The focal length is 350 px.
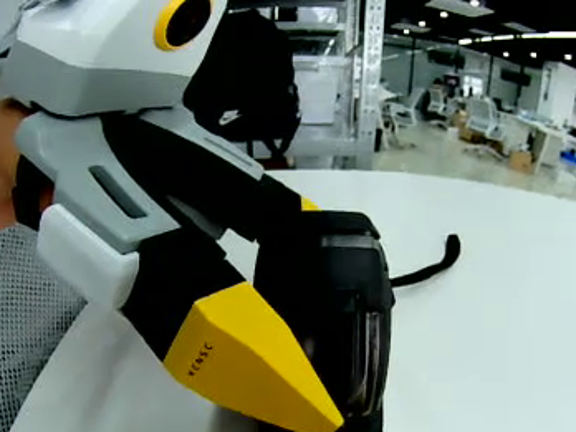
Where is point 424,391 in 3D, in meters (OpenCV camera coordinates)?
(0.066, 0.083, 0.144)

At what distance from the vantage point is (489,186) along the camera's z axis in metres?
0.469

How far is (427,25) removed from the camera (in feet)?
15.322

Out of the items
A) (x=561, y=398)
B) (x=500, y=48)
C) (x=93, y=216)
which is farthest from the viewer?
(x=500, y=48)

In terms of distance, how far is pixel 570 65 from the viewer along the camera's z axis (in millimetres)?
3583

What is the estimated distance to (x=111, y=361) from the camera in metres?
0.170

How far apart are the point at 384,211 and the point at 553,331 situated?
0.207 meters

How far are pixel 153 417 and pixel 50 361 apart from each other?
9.3 cm

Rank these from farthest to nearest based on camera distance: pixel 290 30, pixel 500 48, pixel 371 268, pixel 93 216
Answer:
pixel 500 48, pixel 290 30, pixel 371 268, pixel 93 216

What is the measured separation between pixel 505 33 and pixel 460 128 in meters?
2.019

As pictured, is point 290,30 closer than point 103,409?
No

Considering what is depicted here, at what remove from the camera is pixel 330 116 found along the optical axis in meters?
1.134

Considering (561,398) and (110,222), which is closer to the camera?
(110,222)

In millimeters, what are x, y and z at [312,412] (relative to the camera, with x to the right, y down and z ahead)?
(6, 51, 81)

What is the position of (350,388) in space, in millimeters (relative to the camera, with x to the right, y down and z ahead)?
(18, 50, 91)

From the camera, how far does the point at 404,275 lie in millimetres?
218

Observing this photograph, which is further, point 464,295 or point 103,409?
point 464,295

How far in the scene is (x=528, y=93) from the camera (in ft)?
13.801

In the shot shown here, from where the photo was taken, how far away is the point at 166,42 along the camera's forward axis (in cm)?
11.3

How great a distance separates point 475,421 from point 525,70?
5.971m

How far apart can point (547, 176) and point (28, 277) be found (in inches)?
170.78

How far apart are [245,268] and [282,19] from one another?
6.424 ft

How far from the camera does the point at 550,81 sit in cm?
361.2
